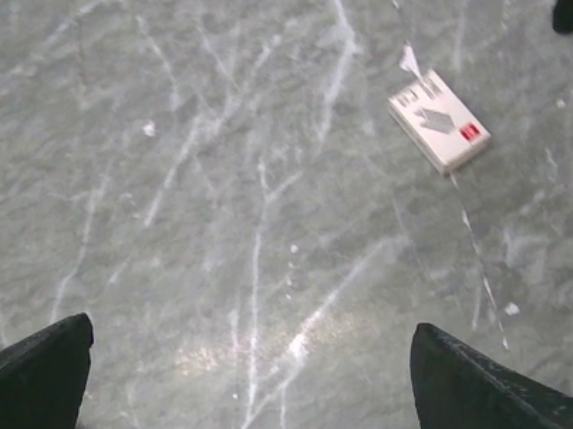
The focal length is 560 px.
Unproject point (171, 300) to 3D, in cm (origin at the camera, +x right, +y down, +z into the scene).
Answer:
(-7.3, 5.5, 35.0)

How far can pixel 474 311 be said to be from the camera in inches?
12.02

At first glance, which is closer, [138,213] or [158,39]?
[138,213]

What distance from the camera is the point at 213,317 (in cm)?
34.0

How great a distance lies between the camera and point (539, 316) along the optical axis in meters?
0.297

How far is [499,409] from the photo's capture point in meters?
0.089

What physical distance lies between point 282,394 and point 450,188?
155 millimetres

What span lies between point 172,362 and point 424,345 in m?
0.237

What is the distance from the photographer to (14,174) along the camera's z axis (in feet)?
1.330

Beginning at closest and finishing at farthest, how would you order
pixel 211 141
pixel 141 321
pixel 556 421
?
pixel 556 421 < pixel 141 321 < pixel 211 141

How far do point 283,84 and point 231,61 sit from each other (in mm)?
43

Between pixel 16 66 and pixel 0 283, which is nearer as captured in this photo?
pixel 0 283

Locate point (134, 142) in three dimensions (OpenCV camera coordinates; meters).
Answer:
(-0.105, -0.049, 0.388)

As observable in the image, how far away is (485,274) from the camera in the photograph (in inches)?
12.18

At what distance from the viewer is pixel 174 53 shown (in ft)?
1.310

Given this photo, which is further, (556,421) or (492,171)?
(492,171)

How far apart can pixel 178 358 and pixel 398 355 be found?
5.27 inches

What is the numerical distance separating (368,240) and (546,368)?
118mm

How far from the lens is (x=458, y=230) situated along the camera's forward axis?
1.049ft

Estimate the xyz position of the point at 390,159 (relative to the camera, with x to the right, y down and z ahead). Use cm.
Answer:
(6.2, -3.2, 34.1)

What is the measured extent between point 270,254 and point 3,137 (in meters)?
0.232

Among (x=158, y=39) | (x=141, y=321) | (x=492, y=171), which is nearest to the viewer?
(x=492, y=171)

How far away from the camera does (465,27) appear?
352 millimetres
